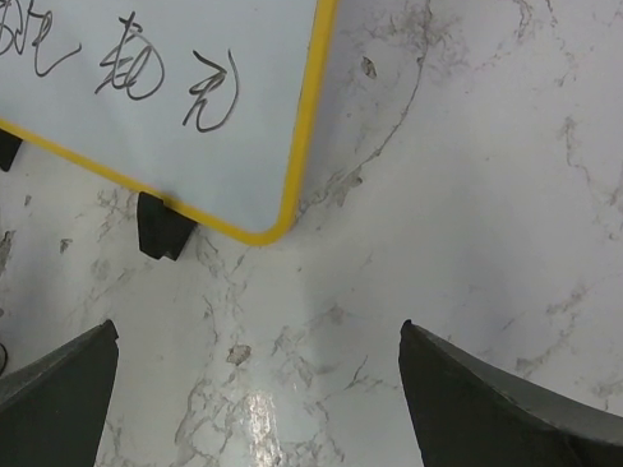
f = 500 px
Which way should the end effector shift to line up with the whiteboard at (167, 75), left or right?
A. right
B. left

B.

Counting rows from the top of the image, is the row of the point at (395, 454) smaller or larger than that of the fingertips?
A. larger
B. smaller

A.

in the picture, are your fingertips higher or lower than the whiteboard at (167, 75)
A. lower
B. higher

A.

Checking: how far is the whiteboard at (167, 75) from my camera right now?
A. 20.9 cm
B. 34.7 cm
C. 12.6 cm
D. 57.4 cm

A.

